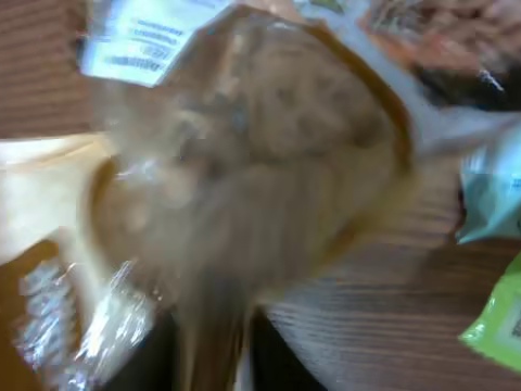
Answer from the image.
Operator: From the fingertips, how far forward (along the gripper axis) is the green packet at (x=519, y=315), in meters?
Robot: 0.014m
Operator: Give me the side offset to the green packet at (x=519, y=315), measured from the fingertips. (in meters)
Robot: right: 0.098m
